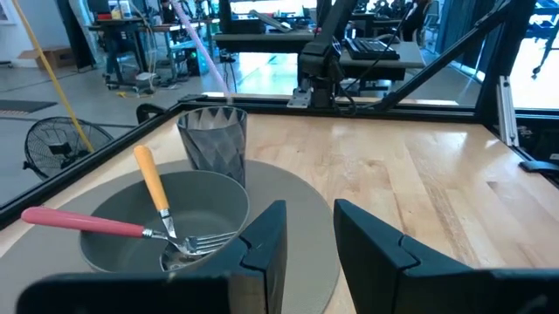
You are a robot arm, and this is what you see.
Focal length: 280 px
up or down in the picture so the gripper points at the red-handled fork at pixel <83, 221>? down
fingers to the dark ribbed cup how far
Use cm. roughly 27.3 centimetres
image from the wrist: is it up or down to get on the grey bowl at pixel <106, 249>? down
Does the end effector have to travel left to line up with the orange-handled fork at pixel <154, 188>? yes
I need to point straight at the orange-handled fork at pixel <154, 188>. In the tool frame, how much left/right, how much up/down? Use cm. left by 16.3 centimetres, then down by 9.0 centimetres
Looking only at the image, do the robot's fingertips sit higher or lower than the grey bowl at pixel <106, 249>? higher
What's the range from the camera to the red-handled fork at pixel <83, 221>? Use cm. roughly 26.4 centimetres
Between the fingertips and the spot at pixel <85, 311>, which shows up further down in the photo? the spot at pixel <85, 311>
